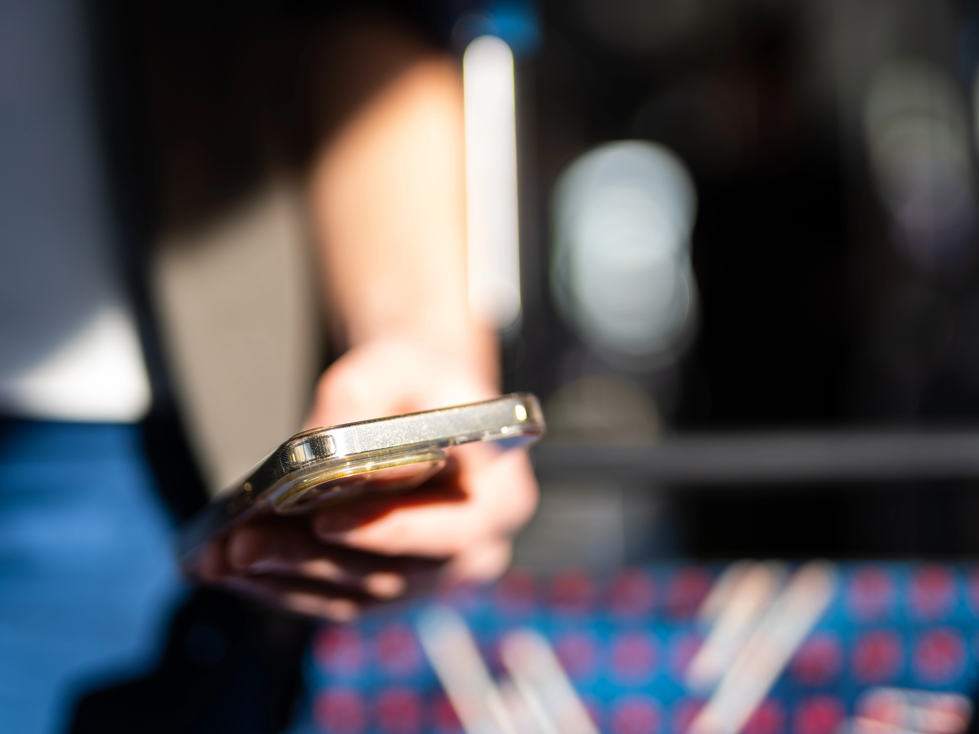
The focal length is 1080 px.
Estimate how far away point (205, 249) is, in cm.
47.1
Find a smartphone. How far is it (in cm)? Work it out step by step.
Position in the image: (360, 463)
Endpoints: (184, 524), (539, 404)
Apparent size = sqrt((539 - 184)**2 + (524 - 404)**2) = 375 px
Physical size ~ 11.5 cm
Depth = focal length * physical size / apparent size = 1080 * 11.5 / 375 = 33.1 cm
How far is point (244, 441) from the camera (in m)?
0.476
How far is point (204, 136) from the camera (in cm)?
47.9
